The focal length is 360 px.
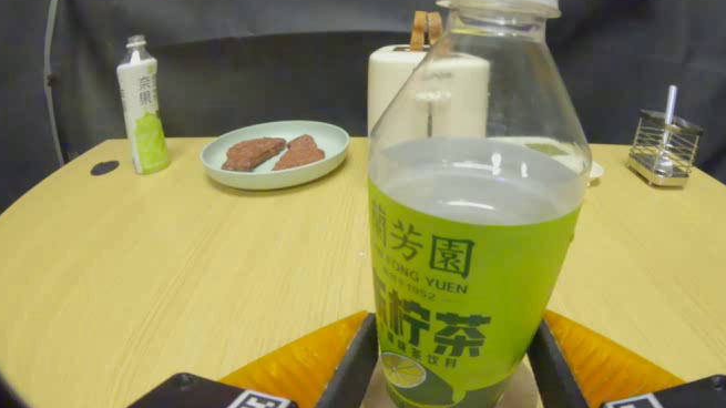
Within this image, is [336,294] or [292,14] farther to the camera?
[292,14]

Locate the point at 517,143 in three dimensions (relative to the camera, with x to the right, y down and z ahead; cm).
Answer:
(3.6, -1.6, 7.7)

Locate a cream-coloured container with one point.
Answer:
[407,87]

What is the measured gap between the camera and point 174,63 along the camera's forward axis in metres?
0.578

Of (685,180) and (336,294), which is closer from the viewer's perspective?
(336,294)

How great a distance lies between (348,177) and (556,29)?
0.484m

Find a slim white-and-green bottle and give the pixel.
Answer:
(142, 105)

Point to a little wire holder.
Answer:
[664, 148]

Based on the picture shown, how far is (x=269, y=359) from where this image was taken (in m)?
0.112

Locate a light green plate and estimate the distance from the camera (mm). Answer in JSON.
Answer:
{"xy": [277, 155], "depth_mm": 482}

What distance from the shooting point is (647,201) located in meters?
0.335

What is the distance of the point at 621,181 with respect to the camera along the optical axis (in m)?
0.391

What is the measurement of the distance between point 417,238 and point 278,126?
0.488m

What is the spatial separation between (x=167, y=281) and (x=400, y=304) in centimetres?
24.5

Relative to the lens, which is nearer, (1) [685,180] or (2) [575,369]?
(2) [575,369]

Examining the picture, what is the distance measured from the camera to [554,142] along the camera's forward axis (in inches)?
3.05

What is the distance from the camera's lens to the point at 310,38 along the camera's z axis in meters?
0.547

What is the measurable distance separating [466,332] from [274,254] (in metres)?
0.230

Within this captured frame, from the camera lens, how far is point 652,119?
36.7 cm

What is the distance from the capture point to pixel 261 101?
611 millimetres

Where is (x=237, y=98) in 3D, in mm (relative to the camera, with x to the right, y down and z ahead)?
(-244, -213, 609)

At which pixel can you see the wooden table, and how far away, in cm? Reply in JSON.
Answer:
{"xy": [164, 269], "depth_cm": 27.6}
